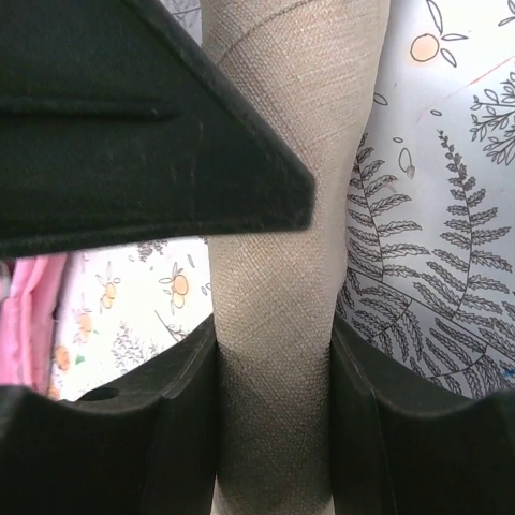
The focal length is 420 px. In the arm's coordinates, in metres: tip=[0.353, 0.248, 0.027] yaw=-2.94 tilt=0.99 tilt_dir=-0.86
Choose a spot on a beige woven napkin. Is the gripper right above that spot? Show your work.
Beige woven napkin: at (302, 59)
Spot straight below the gripper: (298, 311)
Offset right in the picture ≈ 0.032 m
Offset up in the picture ≈ 0.070 m
Picture right, in the arm's axes = (cos(yaw), sin(yaw)) = (cos(-2.94), sin(-2.94)) = (-0.980, -0.200)
Picture up, in the arm's axes = (-sin(yaw), cos(yaw)) = (0.200, -0.980)
Move = offset right × picture right + offset up × picture up = 0.032 × (-0.980, -0.200) + 0.070 × (0.200, -0.980) = (-0.017, -0.075) m
Target = tip + move = (0.353, 0.248) + (-0.017, -0.075) = (0.336, 0.173) m
Length of the move = √((-0.017)² + (-0.075)²) = 0.077 m
Lined up (within 0.02 m)? 0.077 ≥ 0.02, so no
